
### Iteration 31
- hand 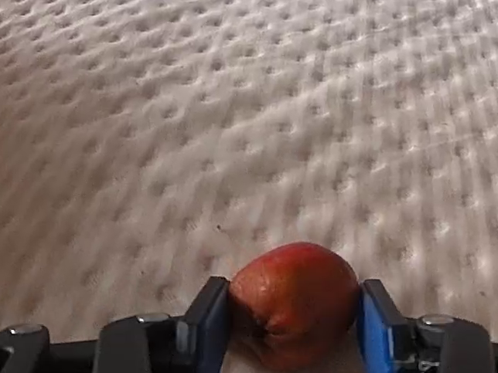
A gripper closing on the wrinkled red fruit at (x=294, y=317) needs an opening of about 1.3 inches.

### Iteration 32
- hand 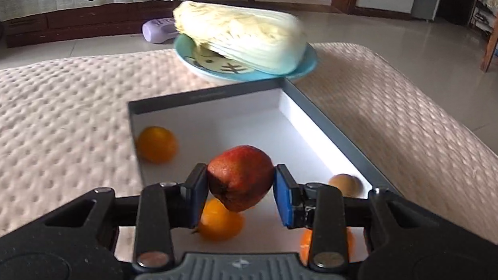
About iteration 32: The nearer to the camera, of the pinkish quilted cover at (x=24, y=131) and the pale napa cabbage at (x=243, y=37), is the pinkish quilted cover.
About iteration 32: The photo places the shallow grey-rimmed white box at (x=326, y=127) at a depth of 10.6 inches.
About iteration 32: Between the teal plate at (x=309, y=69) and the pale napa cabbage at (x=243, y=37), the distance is 3.7 inches.
